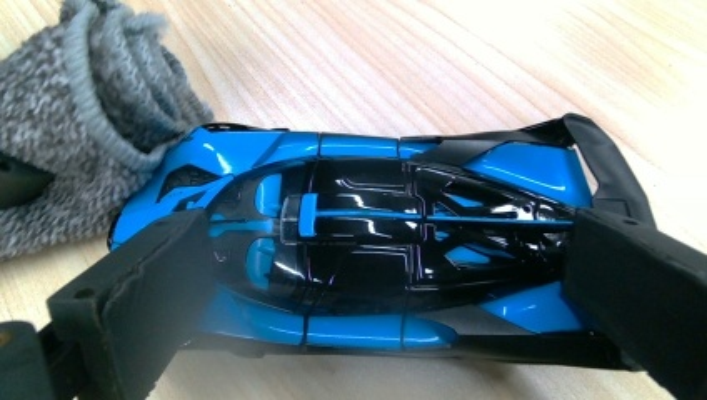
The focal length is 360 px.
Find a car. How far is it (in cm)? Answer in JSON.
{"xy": [391, 240], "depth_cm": 8.3}
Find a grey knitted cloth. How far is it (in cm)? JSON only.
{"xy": [102, 105], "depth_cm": 9.5}
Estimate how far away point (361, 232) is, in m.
0.083
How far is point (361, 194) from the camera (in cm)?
8.7
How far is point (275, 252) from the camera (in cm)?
8.6
